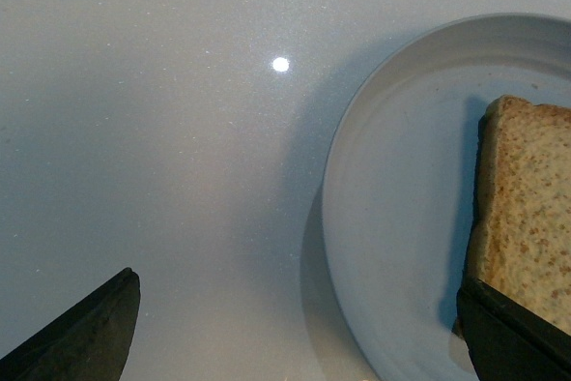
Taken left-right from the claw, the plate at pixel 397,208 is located 56 millimetres right.
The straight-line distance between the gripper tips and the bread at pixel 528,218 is 118 millimetres.
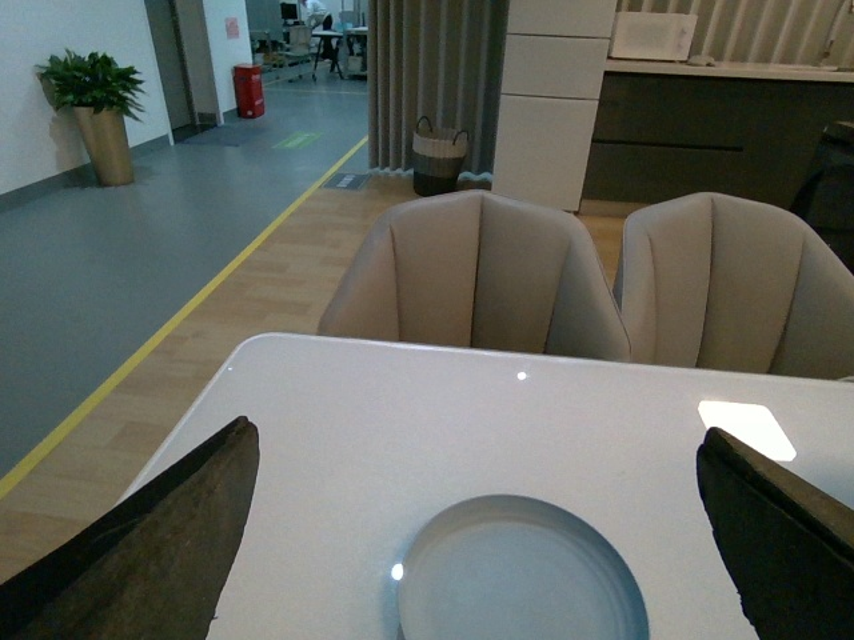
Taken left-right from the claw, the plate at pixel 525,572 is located 77 millimetres right.
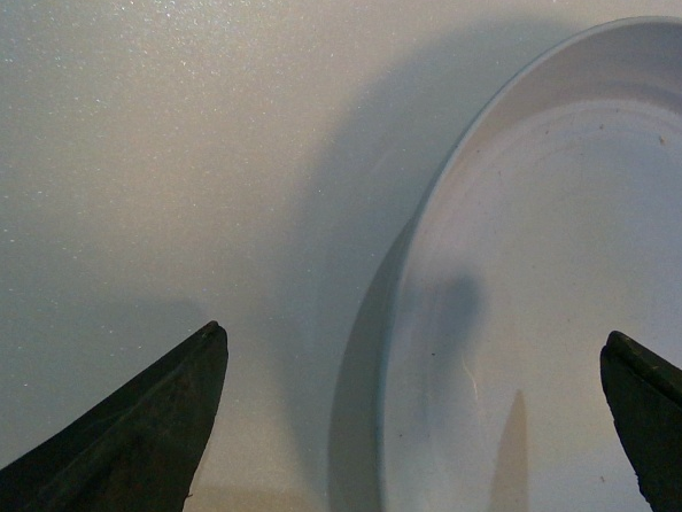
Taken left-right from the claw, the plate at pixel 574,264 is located 54 millimetres right.
